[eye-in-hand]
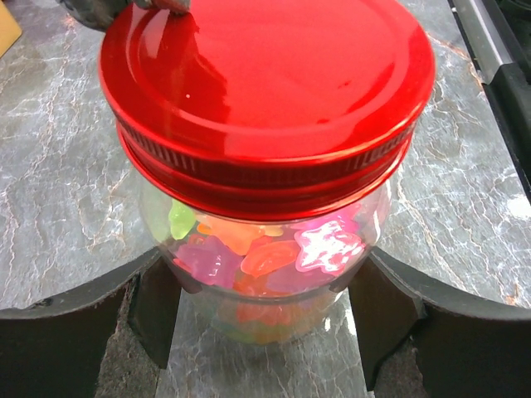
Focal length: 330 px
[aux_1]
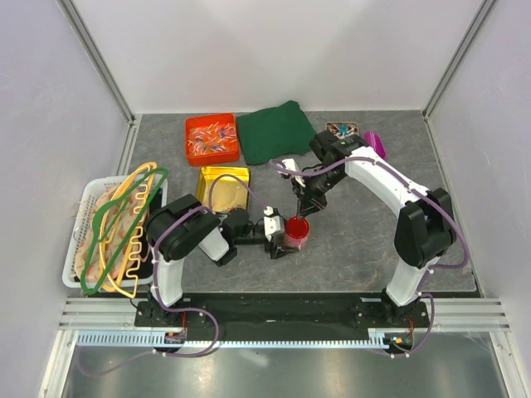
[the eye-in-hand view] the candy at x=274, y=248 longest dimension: 1.3 cm
